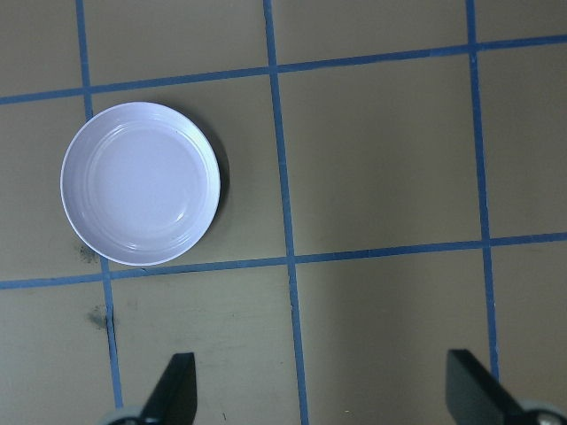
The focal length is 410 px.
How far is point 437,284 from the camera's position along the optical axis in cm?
50.1

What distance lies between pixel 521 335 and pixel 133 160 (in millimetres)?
525

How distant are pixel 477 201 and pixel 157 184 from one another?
1.297 feet

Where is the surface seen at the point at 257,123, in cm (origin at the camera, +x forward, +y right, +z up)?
(50.8, -3.9, 10.7)

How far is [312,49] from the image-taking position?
501 mm

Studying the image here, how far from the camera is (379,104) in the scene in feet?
1.636

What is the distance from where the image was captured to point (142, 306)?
0.523 meters

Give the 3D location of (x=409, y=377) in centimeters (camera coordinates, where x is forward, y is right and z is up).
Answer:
(50.6, 15.0, -20.8)

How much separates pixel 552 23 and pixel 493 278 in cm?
31.3

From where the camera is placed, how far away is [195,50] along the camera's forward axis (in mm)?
510

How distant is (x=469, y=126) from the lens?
0.493m

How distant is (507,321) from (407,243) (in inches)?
6.06

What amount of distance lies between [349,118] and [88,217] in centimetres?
34.7

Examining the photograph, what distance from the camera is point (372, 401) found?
51.0 cm

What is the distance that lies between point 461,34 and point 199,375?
0.531 meters

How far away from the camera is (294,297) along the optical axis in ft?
1.678

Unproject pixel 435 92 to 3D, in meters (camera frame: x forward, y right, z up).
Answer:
(0.495, 0.178, 0.142)

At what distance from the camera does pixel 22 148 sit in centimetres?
52.6
